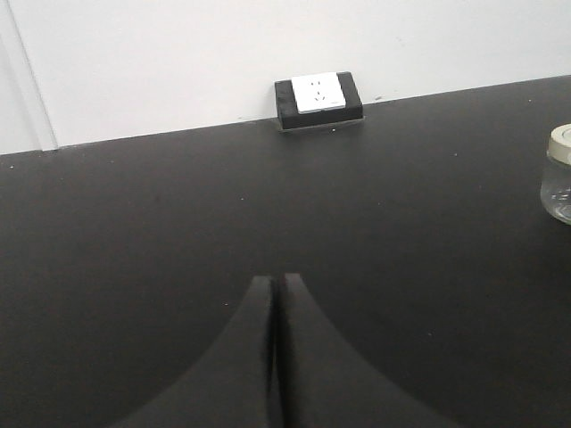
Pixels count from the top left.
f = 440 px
### farther from camera: the point at (x=213, y=64) or the point at (x=292, y=254)?
point at (x=213, y=64)

### Where in the image can you see the jar?
(x=558, y=174)

